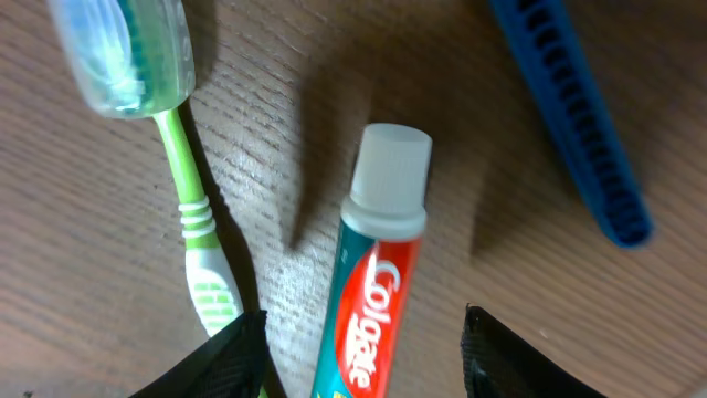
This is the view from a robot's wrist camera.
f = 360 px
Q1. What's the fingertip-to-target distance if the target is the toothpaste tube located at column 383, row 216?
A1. 3.2 centimeters

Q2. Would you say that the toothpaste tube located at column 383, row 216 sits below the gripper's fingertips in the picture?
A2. no

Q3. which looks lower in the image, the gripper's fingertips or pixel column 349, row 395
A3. pixel column 349, row 395

